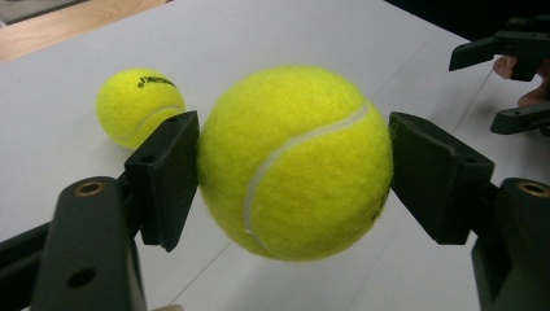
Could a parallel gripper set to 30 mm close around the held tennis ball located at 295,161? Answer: no
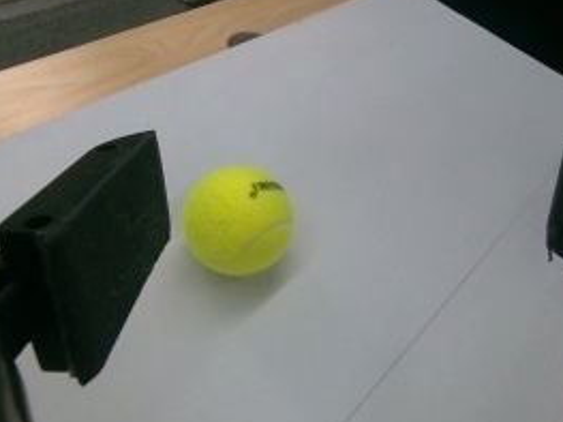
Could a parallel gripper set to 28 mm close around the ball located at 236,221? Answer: no
